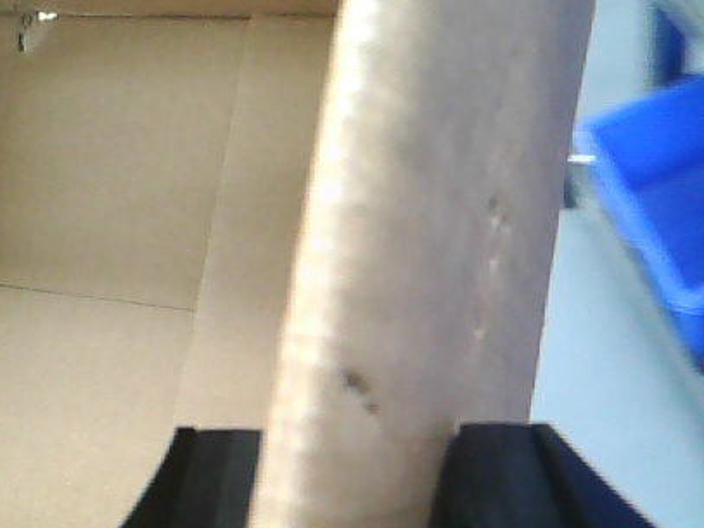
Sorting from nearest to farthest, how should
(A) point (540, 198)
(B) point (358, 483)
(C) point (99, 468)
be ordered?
(B) point (358, 483)
(A) point (540, 198)
(C) point (99, 468)

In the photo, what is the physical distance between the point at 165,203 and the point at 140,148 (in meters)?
0.029

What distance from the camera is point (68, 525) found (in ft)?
1.111

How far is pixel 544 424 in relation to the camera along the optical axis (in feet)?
0.353

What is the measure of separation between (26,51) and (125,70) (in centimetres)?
5.5

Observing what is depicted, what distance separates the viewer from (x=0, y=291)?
0.376 meters

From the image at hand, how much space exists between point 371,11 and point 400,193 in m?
0.019

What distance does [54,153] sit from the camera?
380 millimetres

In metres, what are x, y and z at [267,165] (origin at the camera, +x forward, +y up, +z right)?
(0.349, 0.041, -0.035)

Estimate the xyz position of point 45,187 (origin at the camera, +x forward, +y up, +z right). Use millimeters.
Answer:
(377, 34, -135)

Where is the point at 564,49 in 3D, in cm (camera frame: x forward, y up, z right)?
(17.2, 4.4, 4.3)

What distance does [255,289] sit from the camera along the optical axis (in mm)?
343

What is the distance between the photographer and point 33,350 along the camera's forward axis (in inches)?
14.26

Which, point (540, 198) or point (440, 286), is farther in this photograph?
point (540, 198)

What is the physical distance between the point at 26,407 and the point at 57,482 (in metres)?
0.035

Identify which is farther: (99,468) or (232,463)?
(99,468)

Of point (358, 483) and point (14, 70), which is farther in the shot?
point (14, 70)

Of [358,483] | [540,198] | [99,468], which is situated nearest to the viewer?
[358,483]

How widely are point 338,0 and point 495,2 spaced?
0.790 feet

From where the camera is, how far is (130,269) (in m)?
0.355

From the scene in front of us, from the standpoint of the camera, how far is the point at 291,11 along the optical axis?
34.4 cm

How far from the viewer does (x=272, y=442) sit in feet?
0.264

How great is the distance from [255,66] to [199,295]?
0.098 metres
